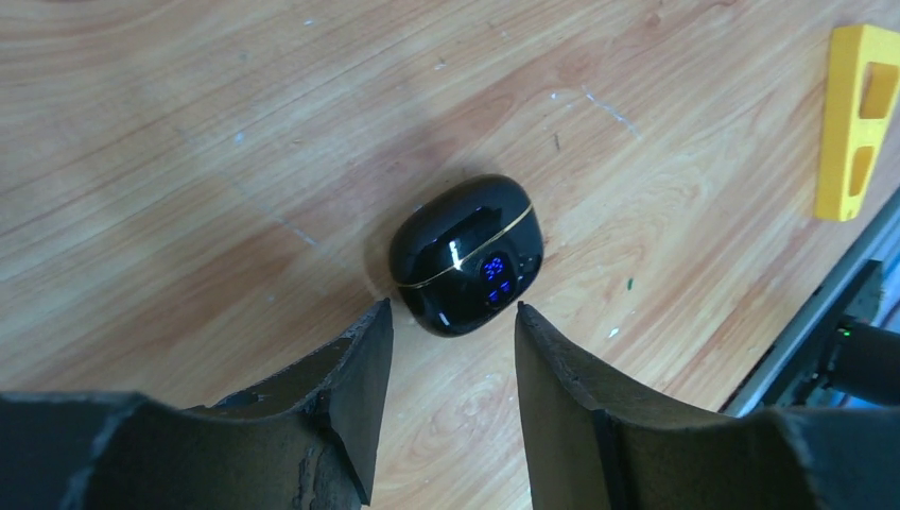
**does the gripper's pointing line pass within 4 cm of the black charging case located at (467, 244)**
yes

